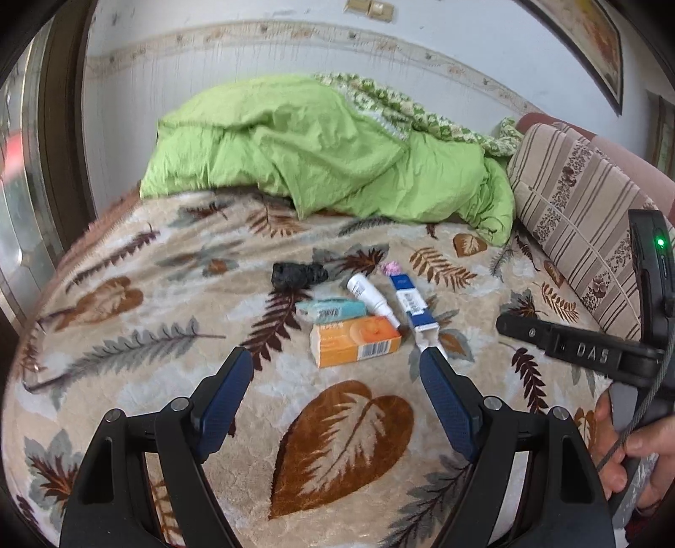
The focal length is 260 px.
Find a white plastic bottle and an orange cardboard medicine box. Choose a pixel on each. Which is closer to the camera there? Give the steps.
White plastic bottle: at (359, 286), depth ≈ 36.9 cm
Orange cardboard medicine box: at (350, 341), depth ≈ 29.0 cm
Comparison: 29.0 < 36.9
Closer: orange cardboard medicine box
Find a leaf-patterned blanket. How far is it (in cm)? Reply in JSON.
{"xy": [343, 455], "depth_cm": 19.9}
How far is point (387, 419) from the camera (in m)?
0.238
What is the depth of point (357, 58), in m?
0.642
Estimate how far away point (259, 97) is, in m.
0.479
